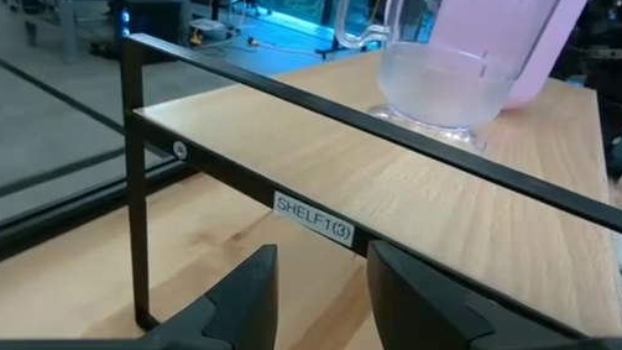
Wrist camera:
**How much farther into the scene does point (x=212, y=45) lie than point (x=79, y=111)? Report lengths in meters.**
1.79 m

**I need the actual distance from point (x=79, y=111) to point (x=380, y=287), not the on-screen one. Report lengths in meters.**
2.69 m

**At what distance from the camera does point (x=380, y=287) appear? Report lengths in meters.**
0.10 m

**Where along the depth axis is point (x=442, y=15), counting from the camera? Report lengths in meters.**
0.20 m

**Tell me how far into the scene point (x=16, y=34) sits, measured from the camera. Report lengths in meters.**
3.34 m

